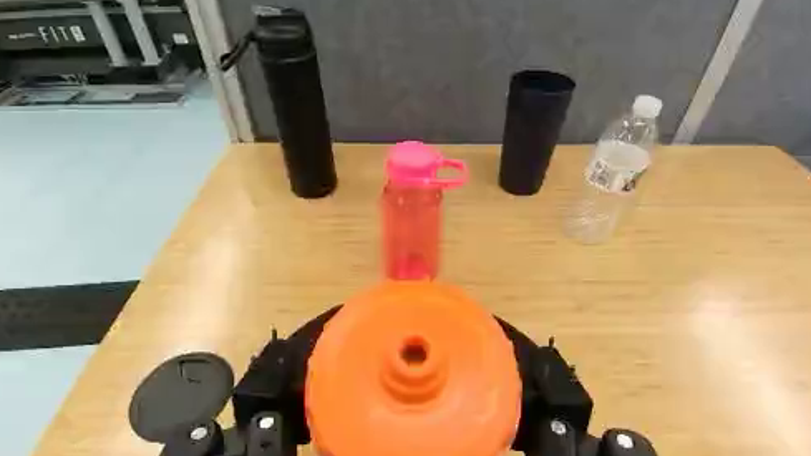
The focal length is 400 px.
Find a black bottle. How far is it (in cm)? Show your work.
Position in the image: (301, 115)
Edges: (258, 7), (296, 195)
Size in the image = √((296 − 258)² + (195 − 7)²) = 192 px
Physical size ≈ 25.4 cm
Depth = focal length × physical size ÷ size in the image = 400 × 25.4 ÷ 192 = 52.9 cm
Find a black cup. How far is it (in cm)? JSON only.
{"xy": [538, 131], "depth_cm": 56.0}
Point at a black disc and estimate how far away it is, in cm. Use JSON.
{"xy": [183, 397], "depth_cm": 38.3}
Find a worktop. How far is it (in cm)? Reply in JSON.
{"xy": [728, 307], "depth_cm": 47.8}
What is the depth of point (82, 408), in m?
0.371
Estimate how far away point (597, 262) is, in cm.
53.3
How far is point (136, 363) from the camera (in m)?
0.409
